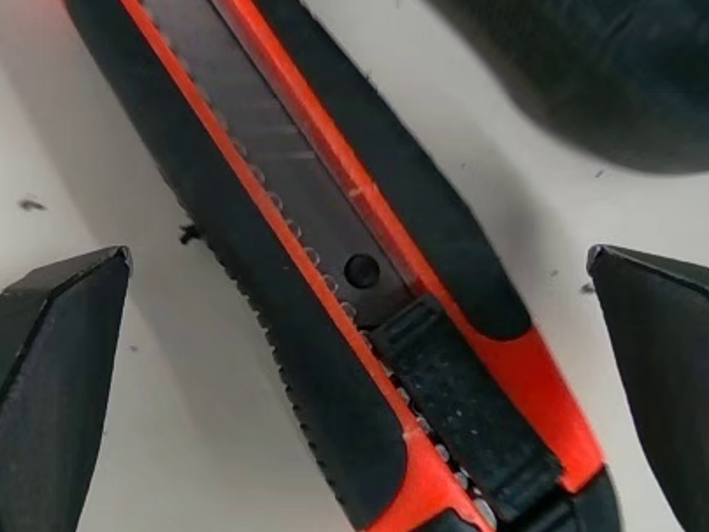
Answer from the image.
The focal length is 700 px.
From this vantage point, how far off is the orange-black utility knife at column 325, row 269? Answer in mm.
Approximately 100 mm.
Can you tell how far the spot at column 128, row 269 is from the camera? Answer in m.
That's 0.103 m.
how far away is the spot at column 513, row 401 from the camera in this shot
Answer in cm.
I'd estimate 9.9 cm.
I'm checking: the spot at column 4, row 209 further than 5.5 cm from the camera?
yep
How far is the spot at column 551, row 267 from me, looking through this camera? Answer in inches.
The depth is 4.6 in.
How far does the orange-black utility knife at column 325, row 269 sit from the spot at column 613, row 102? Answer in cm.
Around 5.0 cm.
